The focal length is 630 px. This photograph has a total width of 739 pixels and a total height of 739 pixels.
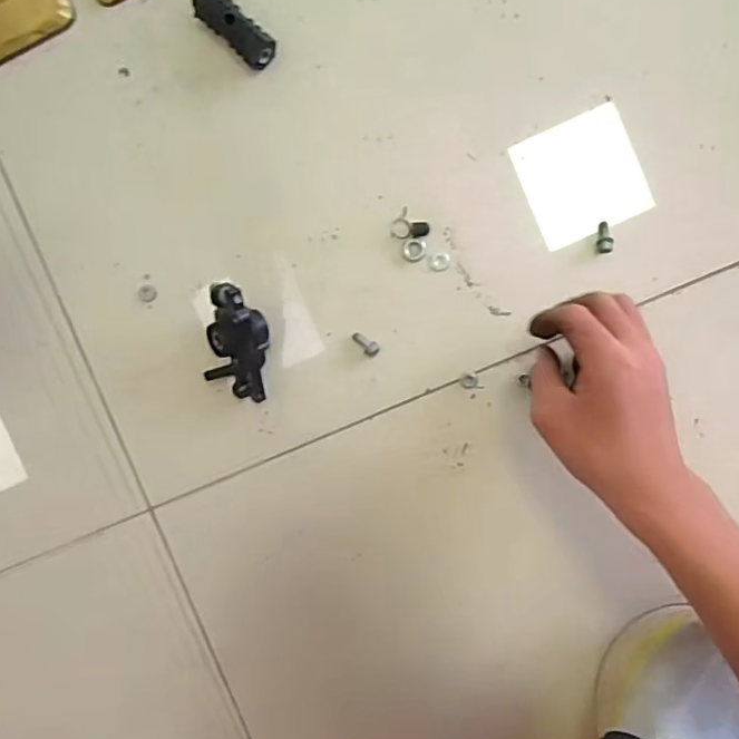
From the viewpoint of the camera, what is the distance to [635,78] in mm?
426

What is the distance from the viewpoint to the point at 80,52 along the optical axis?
486 mm

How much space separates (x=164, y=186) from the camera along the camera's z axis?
1.572ft

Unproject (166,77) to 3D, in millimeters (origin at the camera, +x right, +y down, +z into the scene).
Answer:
(-147, -215, 475)

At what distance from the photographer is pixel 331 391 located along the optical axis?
0.464 meters

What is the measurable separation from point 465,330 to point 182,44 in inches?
11.55

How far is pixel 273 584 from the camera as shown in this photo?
1.562 feet

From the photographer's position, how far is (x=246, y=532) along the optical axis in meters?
0.478

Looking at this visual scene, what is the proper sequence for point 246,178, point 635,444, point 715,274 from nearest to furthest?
point 635,444, point 715,274, point 246,178

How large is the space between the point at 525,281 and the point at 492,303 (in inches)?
1.11

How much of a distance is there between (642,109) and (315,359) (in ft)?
0.941

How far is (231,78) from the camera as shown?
46.8 centimetres

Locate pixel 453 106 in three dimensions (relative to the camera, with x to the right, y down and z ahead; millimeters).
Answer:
(61, -187, 448)

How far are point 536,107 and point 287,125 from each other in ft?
0.587

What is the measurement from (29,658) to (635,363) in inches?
20.36

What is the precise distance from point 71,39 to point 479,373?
393mm

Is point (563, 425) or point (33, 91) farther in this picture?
point (33, 91)

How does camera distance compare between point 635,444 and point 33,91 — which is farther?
point 33,91

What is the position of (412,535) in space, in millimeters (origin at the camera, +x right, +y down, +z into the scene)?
(34, 124, 463)

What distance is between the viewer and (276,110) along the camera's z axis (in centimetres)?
46.4

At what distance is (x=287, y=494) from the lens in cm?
47.2

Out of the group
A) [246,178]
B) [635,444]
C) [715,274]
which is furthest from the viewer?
[246,178]
